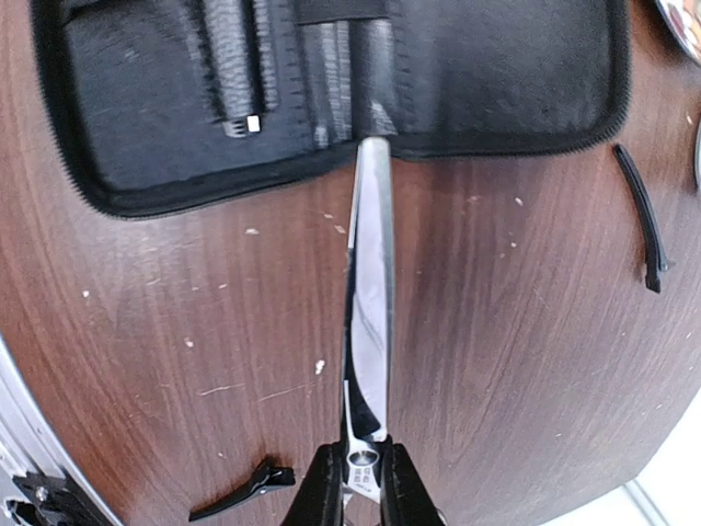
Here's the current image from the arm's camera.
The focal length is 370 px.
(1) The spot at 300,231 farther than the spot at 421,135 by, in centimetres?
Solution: 2.2
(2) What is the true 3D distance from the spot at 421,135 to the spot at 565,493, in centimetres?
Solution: 46.5
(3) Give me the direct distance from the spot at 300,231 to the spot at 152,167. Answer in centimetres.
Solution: 6.3
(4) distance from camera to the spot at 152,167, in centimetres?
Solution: 11.6
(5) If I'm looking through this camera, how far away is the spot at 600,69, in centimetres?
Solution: 9.8
